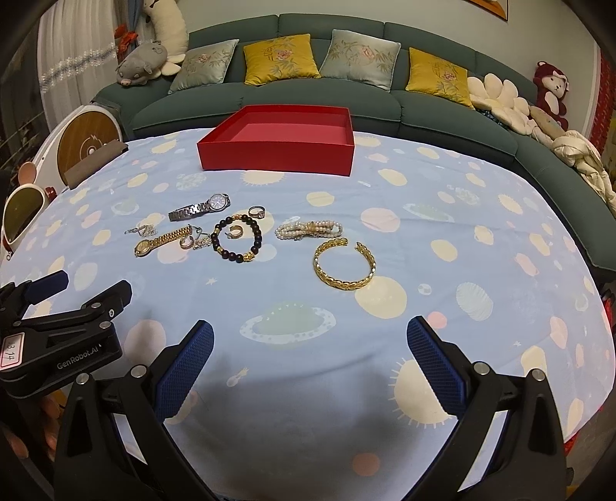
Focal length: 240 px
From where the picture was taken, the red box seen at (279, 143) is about 0.304 metres away.
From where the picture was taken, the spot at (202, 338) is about 0.096 metres away.
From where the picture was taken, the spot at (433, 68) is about 0.923 metres away.
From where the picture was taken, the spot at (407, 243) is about 0.243 metres away.
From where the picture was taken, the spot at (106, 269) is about 0.207 metres away.
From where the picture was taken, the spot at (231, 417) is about 0.127 metres away.
